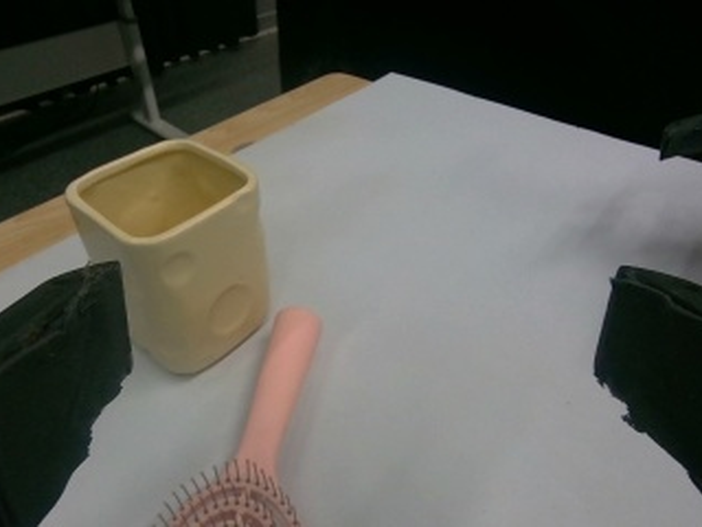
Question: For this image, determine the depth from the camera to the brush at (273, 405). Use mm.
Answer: Roughly 248 millimeters

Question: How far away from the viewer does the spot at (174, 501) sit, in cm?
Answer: Roughly 23.1 centimeters

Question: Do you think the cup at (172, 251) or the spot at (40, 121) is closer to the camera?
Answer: The cup at (172, 251)

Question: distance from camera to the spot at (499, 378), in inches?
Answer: Roughly 11.7 inches

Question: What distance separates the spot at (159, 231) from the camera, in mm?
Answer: Roughly 298 millimeters

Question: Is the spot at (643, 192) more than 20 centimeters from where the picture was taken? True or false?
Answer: True

